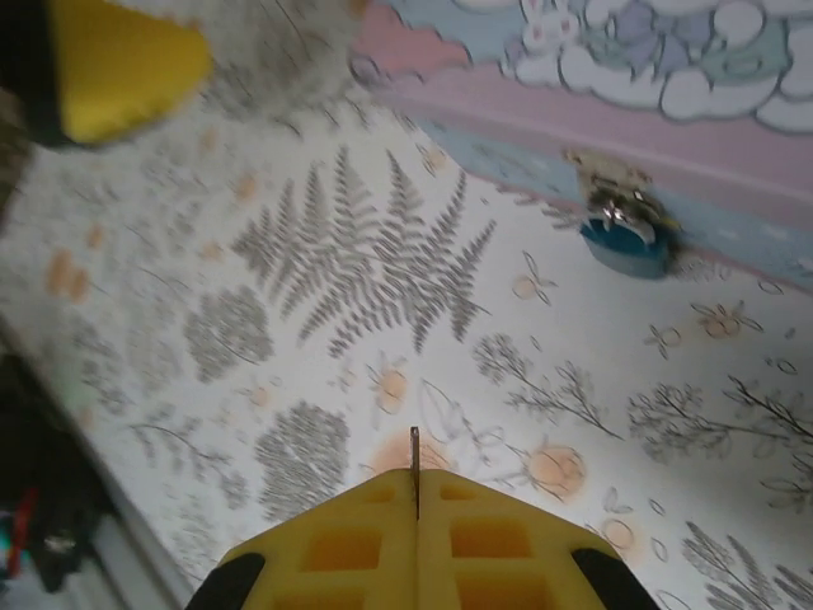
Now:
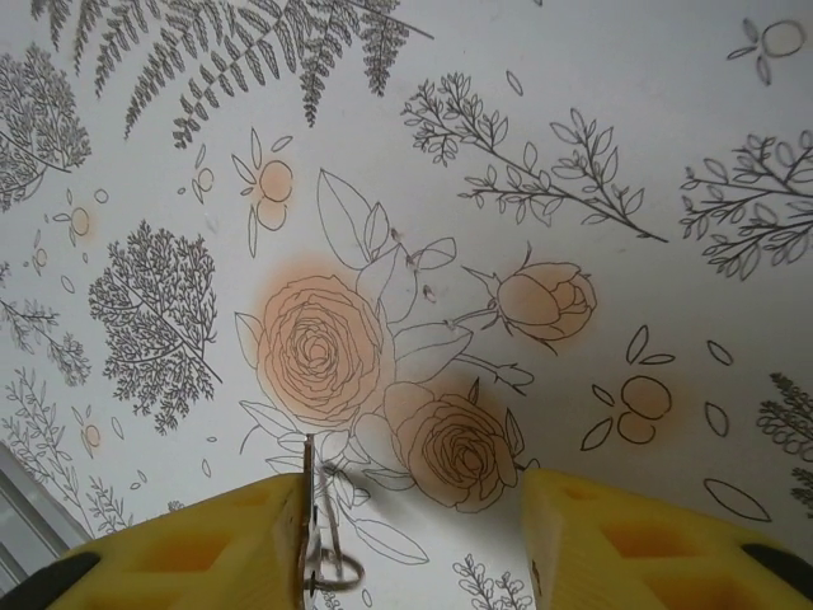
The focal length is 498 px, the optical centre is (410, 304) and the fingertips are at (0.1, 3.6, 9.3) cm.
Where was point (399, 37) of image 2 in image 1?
[472, 311]
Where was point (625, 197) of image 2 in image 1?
[598, 412]
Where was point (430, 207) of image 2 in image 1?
[488, 408]
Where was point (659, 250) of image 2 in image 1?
[619, 444]
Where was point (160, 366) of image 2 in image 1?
[301, 498]
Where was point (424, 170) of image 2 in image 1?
[485, 386]
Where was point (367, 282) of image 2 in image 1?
[449, 451]
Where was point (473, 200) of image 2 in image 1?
[513, 406]
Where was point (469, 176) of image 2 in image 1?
[511, 392]
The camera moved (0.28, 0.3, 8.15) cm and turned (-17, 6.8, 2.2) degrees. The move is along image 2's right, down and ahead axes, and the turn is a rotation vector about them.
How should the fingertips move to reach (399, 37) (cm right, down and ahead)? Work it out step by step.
In image 1: (472, 311)
Lens distortion: small
Without the rotation = (472, 311) rotated by (17, -6.8, -2.2) degrees = (411, 158)
Disparity in y = 158 − 37 = 121 px
Pixels from centre = 158 − 304 = -146 px
Depth = (focal length × move down − pixels from centre × move ahead) ÷ disparity = (498 × 0.3 − (-146) × 8.15) ÷ 121 = (149.4 − (-1189.9)) ÷ 121 = 1339.3 ÷ 121 = 11.1 cm
Right of the camera = (x − centre x) × depth ÷ focal length = (399 − 410) × 11.1 ÷ 498 = -0.2 cm
Down from the camera = (y − centre y) × depth ÷ focal length = (37 − 304) × 11.1 ÷ 498 = -6.0 cm
From the fingertips = (right, down, depth) − fingertips = (-0.2, -6.0, 11.1) − (0.1, 3.6, 9.3) = (-0.3, -9.6, 1.8) cm
If I closed now, would that point be between the fingertips? no
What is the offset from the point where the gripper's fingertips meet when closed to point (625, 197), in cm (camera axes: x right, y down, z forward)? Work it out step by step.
In image 1: (598, 412)
Lens distortion: small
Without the rotation = (598, 412) rotated by (17, -6.8, -2.2) degrees = (531, 255)
Disparity in x = 531 − 625 = -94 px
Pixels from centre = 531 − 410 = 121 px
Depth = (focal length × move right − pixels from centre × move ahead) ÷ disparity = (498 × 0.28 − 121 × 8.15) ÷ (-94) = (139.44 − 986.15) ÷ (-94) = -846.71 ÷ (-94) = 9.0 cm
Right of the camera = (x − centre x) × depth ÷ focal length = (625 − 410) × 9.0 ÷ 498 = 3.9 cm
Down from the camera = (y − centre y) × depth ÷ focal length = (197 − 304) × 9.0 ÷ 498 = -1.9 cm
From the fingertips = (right, down, depth) − fingertips = (3.9, -1.9, 9.0) − (0.1, 3.6, 9.3) = (3.8, -5.5, -0.3) cm
If I closed now, would that point be between the fingertips? no
